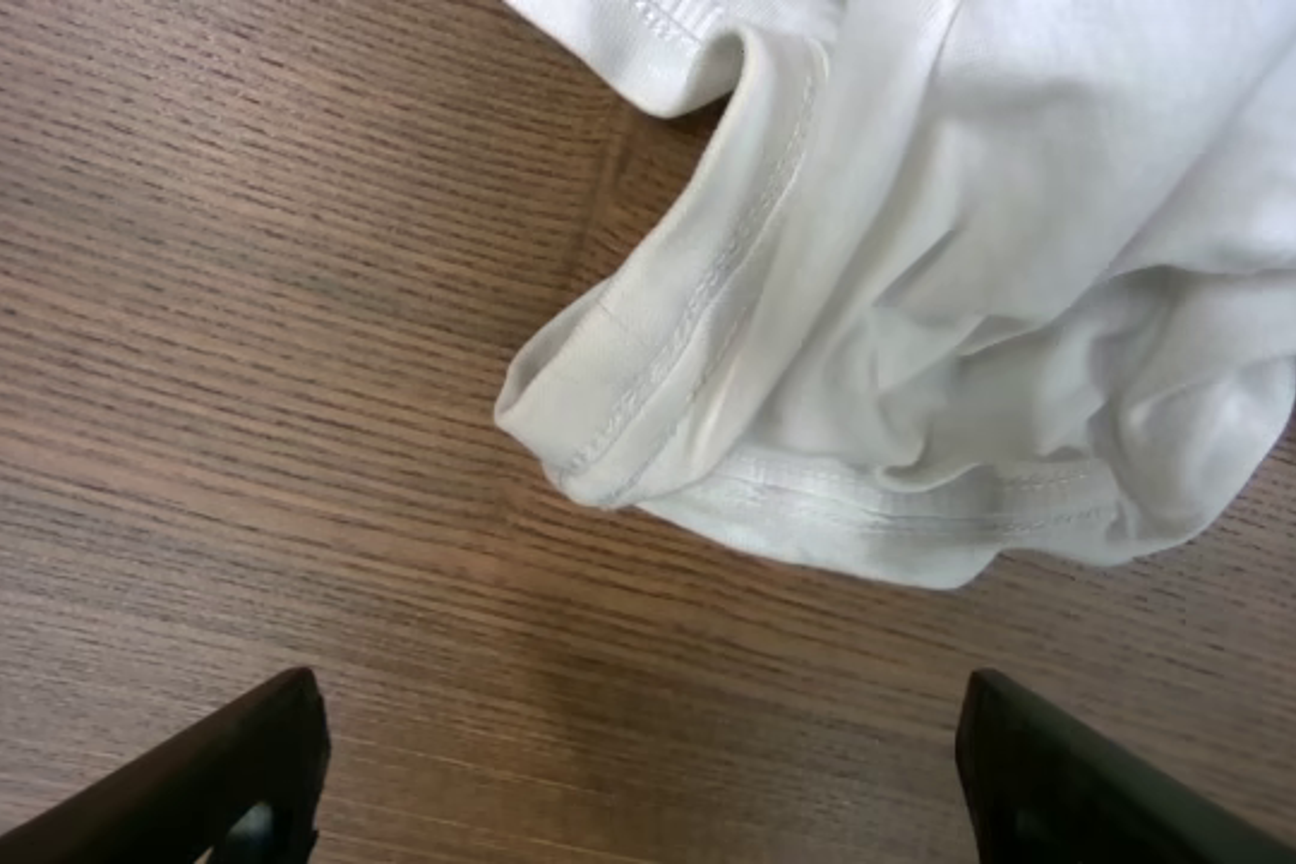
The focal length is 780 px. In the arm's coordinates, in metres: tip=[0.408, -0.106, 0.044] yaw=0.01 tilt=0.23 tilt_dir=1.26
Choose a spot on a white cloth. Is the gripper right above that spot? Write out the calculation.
White cloth: at (1045, 207)
Spot straight below the gripper: (623, 543)
Offset right in the picture ~ 0.058 m
Offset up in the picture ~ 0.060 m
Picture right, in the arm's axes = (cos(yaw), sin(yaw)) = (cos(0.01), sin(0.01)) = (1.000, 0.010)
Picture up, in the arm's axes = (-sin(yaw), cos(yaw)) = (-0.010, 1.000)
Move = offset right * picture right + offset up * picture up = 0.058 * (1.000, 0.010) + 0.060 * (-0.010, 1.000) = (0.057, 0.061) m
Goal = tip + move = (0.408, -0.106) + (0.057, 0.061) = (0.465, -0.045) m
Length of the move = sqrt(0.057**2 + 0.061**2) = 0.083 m
Lined up (within 0.02 m)? 0.083 >= 0.02, so no
